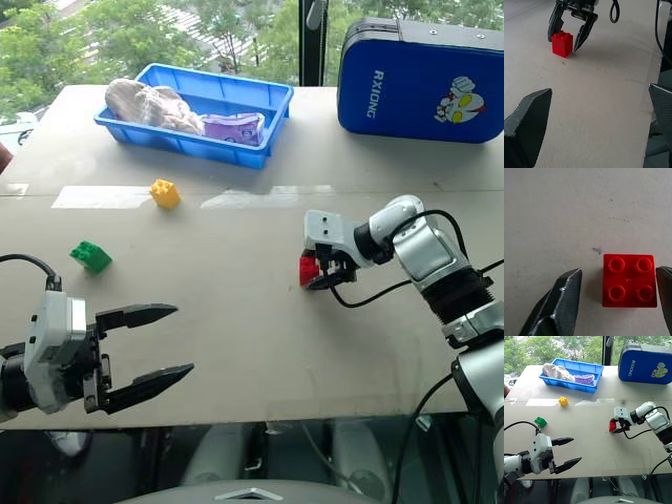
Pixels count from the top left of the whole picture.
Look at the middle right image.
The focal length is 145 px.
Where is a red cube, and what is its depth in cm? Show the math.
Position in the image: (628, 280)
Opposite edges: (602, 280), (655, 281)
Size in the image = √((655 − 602)² + (281 − 280)²) = 53 px
Actual size ≈ 3.5 cm
Distance = focal length × actual size / size in the image = 145 × 3.5 / 53 = 9.6 cm
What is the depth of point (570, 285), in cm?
7.6
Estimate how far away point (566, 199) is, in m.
0.138
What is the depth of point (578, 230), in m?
0.128
